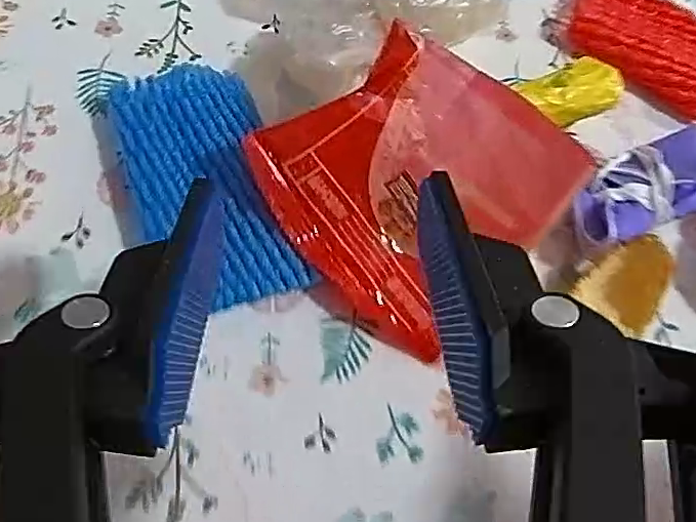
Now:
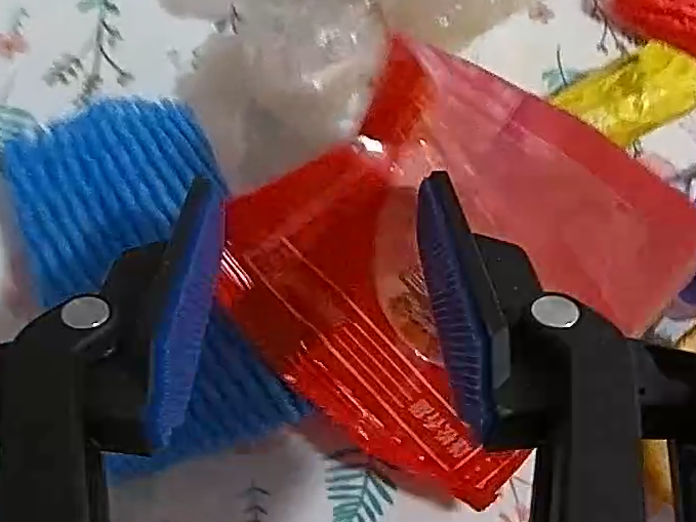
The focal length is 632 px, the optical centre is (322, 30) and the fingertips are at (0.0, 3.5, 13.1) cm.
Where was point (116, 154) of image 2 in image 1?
[189, 102]
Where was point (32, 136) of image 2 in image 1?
[125, 89]
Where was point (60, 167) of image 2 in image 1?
[150, 107]
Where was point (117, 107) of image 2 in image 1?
[191, 70]
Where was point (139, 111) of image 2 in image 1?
[208, 75]
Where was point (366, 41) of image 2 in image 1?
[369, 37]
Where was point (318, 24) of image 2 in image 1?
[335, 23]
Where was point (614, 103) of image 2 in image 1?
[545, 90]
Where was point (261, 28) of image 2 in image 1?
[294, 27]
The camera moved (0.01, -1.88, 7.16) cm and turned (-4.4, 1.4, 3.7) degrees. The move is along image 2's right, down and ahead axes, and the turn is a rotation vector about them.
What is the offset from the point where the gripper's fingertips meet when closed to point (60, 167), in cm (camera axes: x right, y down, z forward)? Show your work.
In image 1: (150, 107)
Lens distortion: too large to triangulate
Depth ≈ 13.8 cm
Right of the camera ≈ -6.2 cm
Down from the camera ≈ 3.3 cm
Offset = (right, down, depth) − fingertips = (-6.2, 3.3, 13.8) − (0.0, 3.5, 13.1) = (-6.2, -0.2, 0.7) cm
Between the fingers? no
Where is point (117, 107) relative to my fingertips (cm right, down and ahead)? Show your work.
In image 1: (191, 70)
Lens distortion: small
Without the rotation = (191, 70) rotated by (4.4, -1.4, -3.7) degrees = (176, 30)
Disparity in y = 30 − 107 = -77 px
Pixels from centre = 30 − 30 = 0 px
Depth = (focal length × move down − pixels from centre × move ahead) / disparity = (632 × (-1.88) − 0 × 7.16) / (-77) = (-1188.16 − 0) / (-77) = -1188.16 / (-77) = 15.4 cm
Right of the camera ≈ -5.2 cm
Down from the camera ≈ 2.0 cm
Offset = (right, down, depth) − fingertips = (-5.2, 2.0, 15.4) − (0.0, 3.5, 13.1) = (-5.2, -1.5, 2.3) cm
Between the fingers? no
